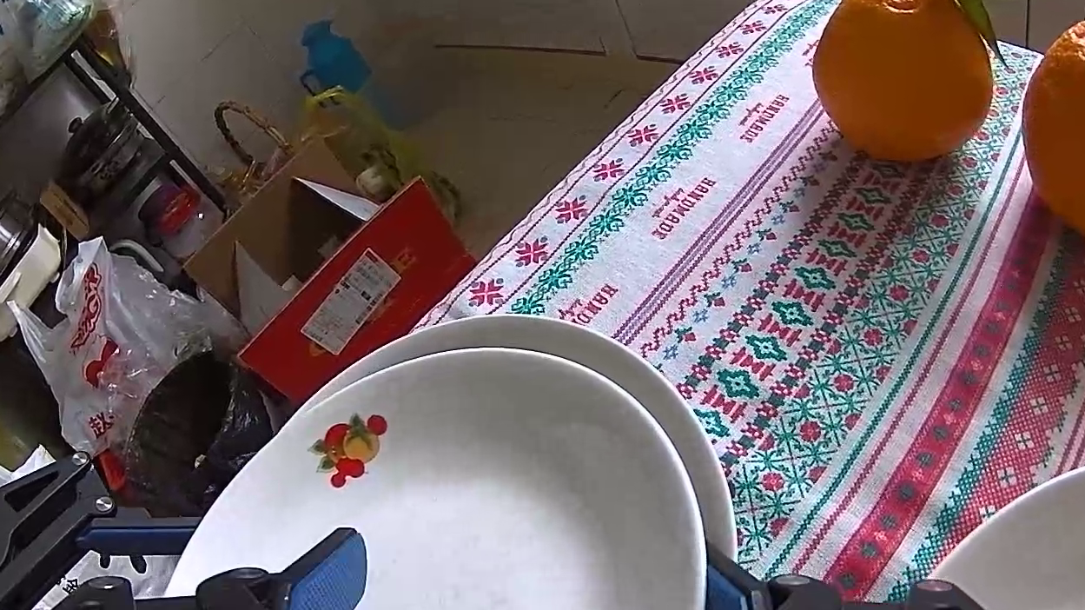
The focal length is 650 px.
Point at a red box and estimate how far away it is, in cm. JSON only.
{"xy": [360, 303], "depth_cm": 77.0}
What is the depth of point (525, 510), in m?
0.165
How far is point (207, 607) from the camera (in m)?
0.083
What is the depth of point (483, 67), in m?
1.480
